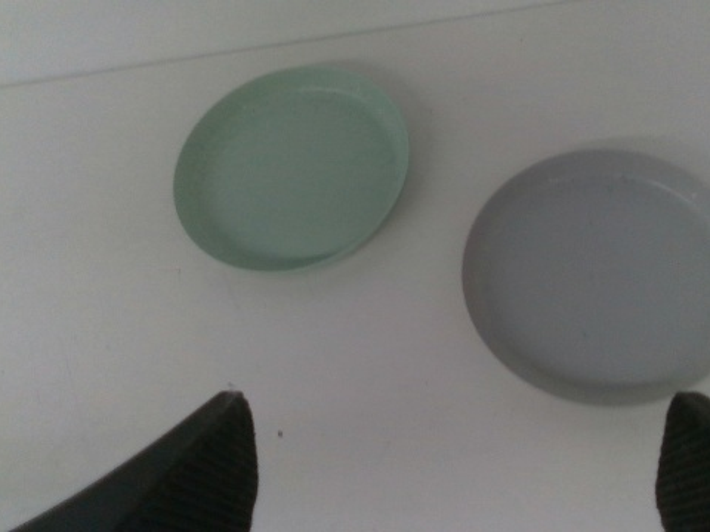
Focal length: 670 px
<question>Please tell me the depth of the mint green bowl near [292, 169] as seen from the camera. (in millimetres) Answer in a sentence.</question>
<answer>The depth of the mint green bowl near [292, 169] is 547 mm.</answer>
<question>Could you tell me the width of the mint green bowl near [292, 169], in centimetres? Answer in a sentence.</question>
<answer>From the image, the width of the mint green bowl near [292, 169] is estimated at 19.2 cm.</answer>
